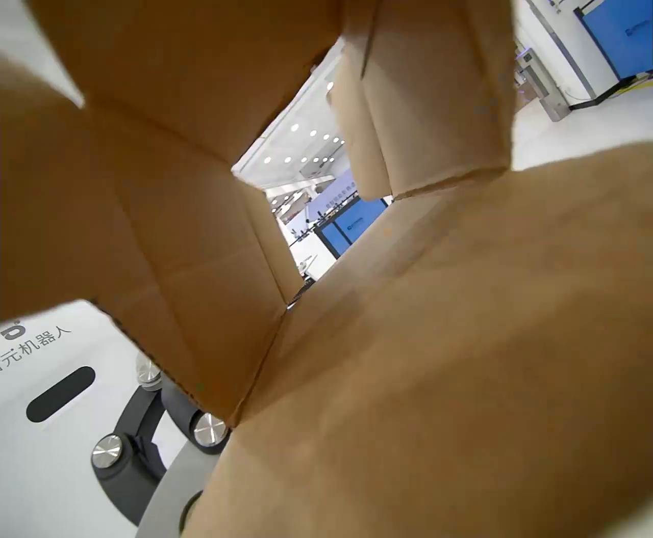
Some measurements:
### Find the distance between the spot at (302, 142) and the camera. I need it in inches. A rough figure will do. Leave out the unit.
180

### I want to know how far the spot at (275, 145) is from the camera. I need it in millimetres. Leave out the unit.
4563

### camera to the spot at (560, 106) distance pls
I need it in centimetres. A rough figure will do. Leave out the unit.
272

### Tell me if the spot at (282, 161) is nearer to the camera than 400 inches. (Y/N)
Y

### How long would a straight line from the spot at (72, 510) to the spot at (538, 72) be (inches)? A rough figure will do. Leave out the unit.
187

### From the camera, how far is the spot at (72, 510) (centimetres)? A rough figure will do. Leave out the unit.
21

